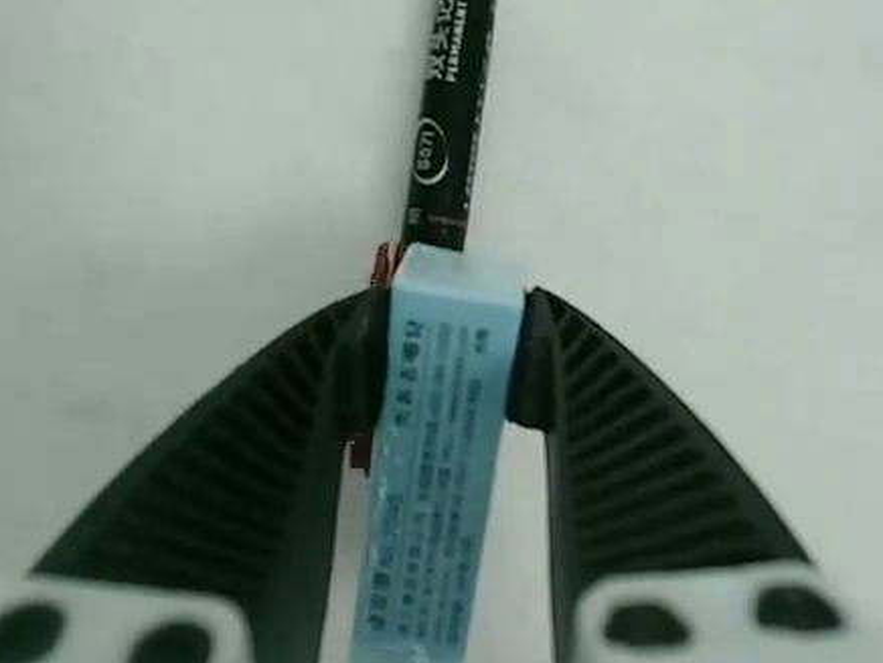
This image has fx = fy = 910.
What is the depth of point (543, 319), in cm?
12.6
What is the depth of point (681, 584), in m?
0.081
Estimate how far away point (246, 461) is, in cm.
9.7
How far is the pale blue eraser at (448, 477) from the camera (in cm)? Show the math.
True size ≈ 1.7 cm
Edge pixels: (376, 469), (492, 482)
Size in the image = sqrt((492 - 376)^2 + (482 - 469)^2) = 117 px
Depth = focal length * true size / size in the image = 910 * 1.7 / 117 = 13.2 cm
